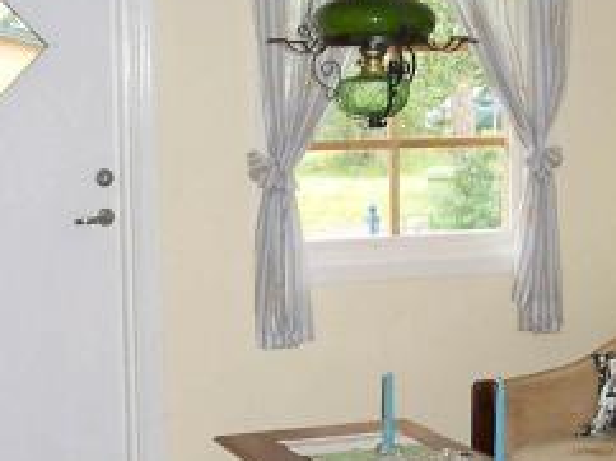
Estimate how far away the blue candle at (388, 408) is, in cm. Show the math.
Opposite edges: (389, 372), (387, 454)
True size: about 21.7 cm
Size in the image = sqrt((389 - 387)^2 + (454 - 372)^2) = 82 px
Focal length: about 1700 px
Distance = focal length * true size / size in the image = 1700 * 21.7 / 82 = 449.9 cm
